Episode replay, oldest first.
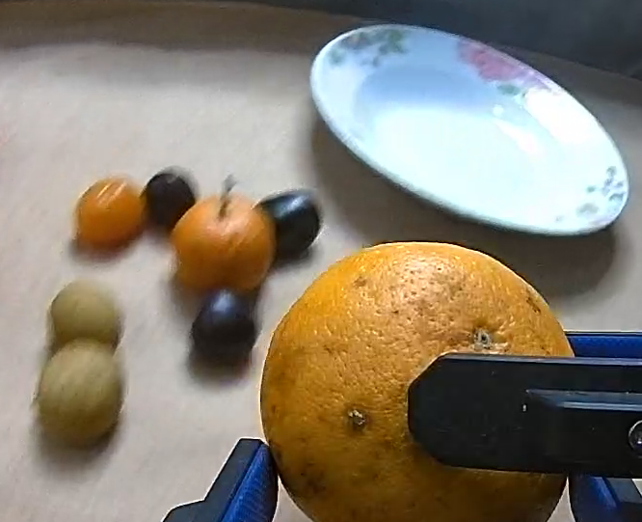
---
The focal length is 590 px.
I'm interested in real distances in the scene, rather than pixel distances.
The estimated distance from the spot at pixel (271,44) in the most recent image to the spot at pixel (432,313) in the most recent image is 276 mm.
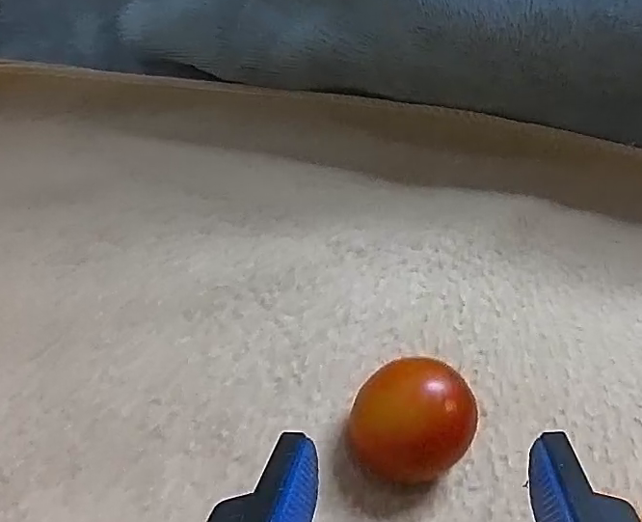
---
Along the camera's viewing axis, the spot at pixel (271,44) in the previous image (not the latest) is 339 mm out.
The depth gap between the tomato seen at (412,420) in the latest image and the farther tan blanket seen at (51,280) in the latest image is 42 mm.
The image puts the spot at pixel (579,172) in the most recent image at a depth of 228 mm.
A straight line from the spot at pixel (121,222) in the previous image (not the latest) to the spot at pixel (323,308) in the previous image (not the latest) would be 130 mm long.
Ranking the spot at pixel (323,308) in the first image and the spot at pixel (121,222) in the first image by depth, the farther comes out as the spot at pixel (121,222) in the first image.
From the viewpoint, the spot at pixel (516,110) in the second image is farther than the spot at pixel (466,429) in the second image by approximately 83 mm.
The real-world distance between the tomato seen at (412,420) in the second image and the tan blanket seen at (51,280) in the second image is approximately 119 mm.
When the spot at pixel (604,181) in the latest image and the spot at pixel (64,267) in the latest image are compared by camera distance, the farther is the spot at pixel (604,181) in the latest image.
